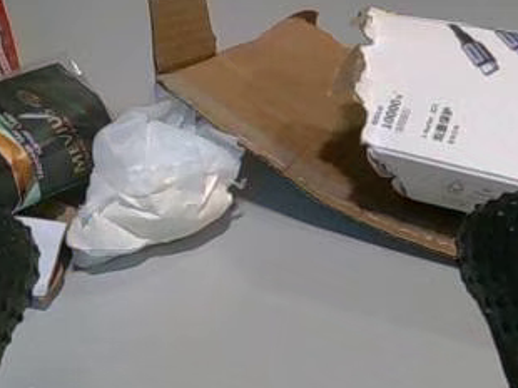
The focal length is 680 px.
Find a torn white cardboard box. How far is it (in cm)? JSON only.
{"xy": [478, 114], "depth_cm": 20.1}
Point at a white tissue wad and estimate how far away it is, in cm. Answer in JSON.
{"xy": [167, 169], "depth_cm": 21.2}
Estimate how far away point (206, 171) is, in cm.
21.6
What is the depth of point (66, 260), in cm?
21.3
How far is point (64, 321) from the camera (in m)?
0.192
